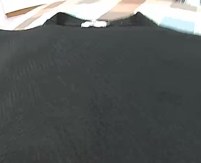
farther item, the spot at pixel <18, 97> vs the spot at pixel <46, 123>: The spot at pixel <18, 97>.
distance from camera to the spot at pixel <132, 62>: 22.0 cm.
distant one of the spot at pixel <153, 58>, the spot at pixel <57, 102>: The spot at pixel <153, 58>.
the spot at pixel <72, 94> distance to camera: 19.2 cm.
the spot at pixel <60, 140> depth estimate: 15.0 cm.
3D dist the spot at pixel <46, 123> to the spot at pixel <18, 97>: 6.5 cm.
